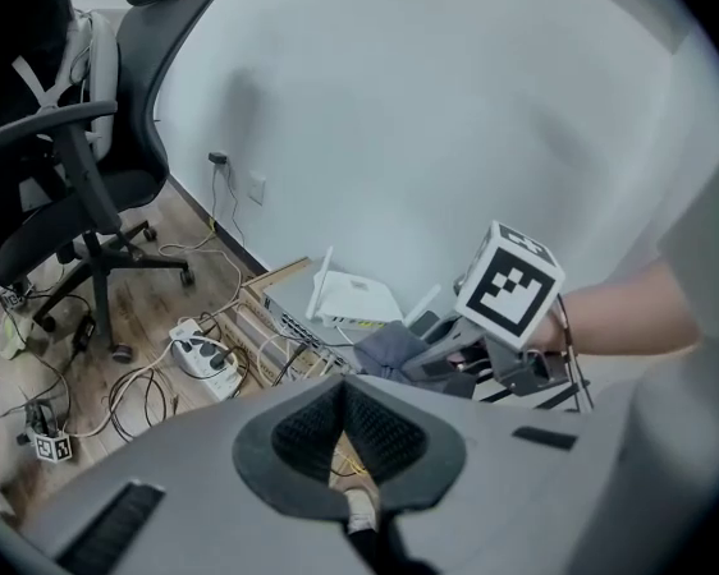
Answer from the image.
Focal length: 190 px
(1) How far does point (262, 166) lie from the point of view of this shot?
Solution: about 20.8 in
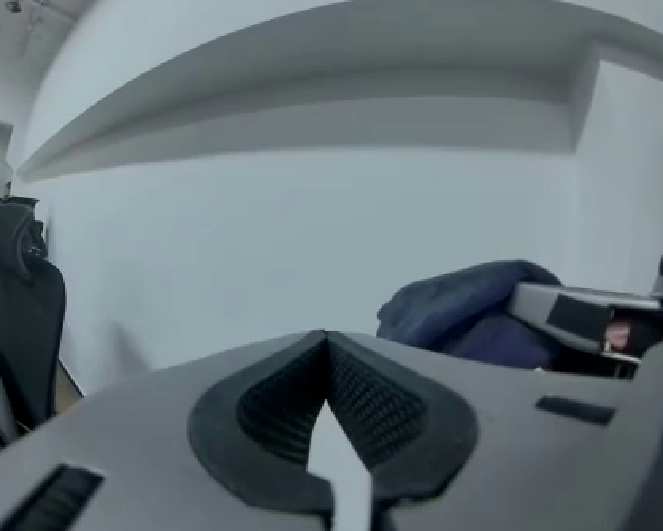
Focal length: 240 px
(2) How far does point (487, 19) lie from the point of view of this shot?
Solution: about 7.4 in
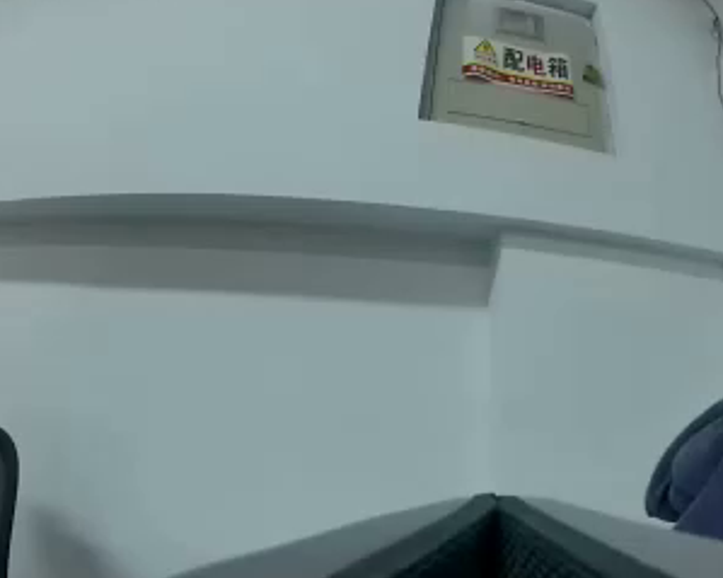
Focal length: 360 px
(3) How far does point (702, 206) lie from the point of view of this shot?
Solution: about 25.0 in
